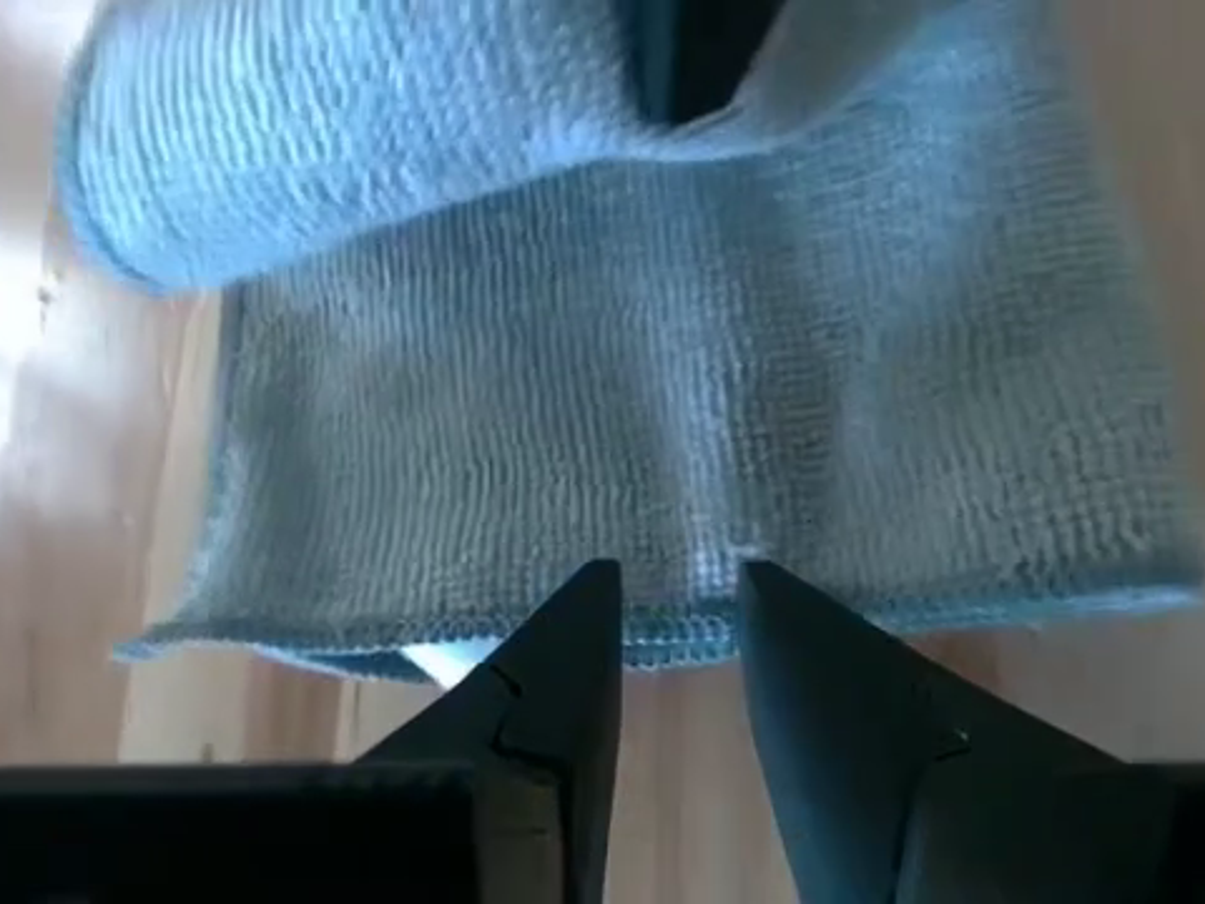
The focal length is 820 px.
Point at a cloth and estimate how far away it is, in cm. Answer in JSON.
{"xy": [756, 335], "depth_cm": 12.8}
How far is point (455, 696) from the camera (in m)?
0.068
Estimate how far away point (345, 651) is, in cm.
13.1
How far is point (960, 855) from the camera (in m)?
0.052
